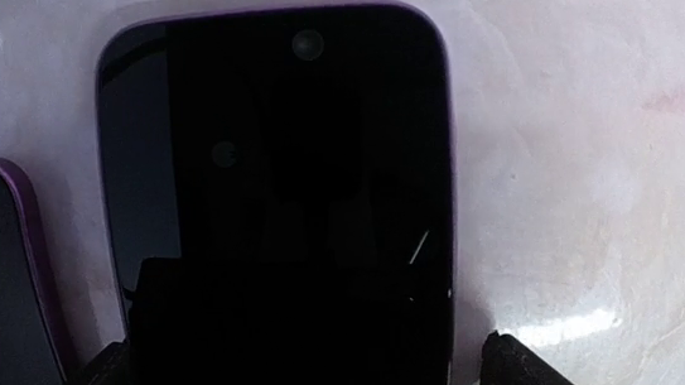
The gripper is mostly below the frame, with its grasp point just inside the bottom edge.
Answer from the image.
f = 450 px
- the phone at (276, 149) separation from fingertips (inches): 2
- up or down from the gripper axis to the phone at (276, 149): up
